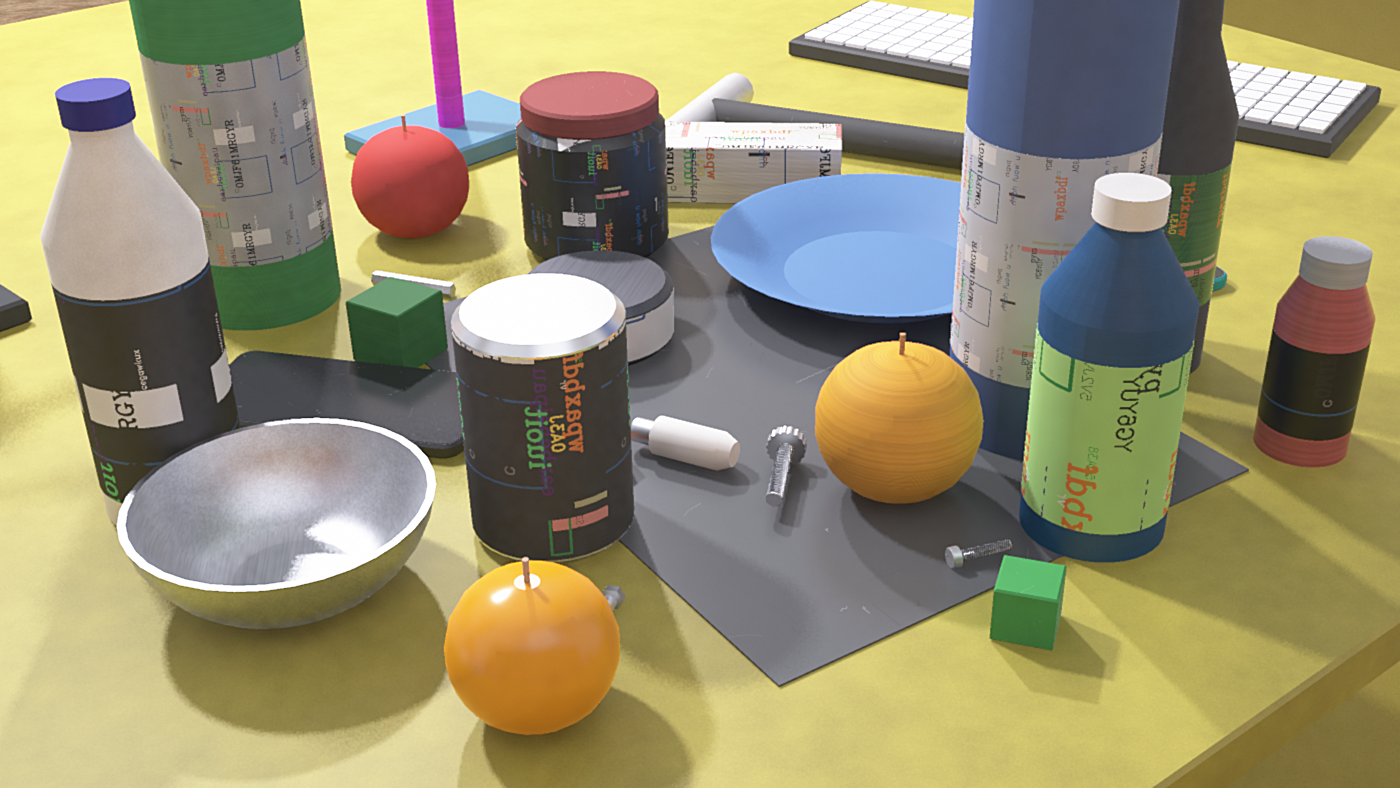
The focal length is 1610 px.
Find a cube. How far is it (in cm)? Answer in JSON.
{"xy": [397, 323], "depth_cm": 84.5}
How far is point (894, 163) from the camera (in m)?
1.116
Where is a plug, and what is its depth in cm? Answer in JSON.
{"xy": [687, 442], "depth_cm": 77.0}
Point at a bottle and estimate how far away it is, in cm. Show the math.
Position in the image: (1109, 381)
Edge pixels: (1081, 560), (1138, 174)
Apparent span = sqrt((1138 - 1081)**2 + (560 - 174)**2) = 390 px
Actual span ~ 16.9 cm
Distance from the camera = focal length * actual span / apparent span = 1610 * 16.9 / 390 = 69.8 cm
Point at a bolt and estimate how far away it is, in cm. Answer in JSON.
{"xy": [783, 456], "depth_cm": 76.0}
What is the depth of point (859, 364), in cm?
72.6
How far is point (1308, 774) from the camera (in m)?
1.629
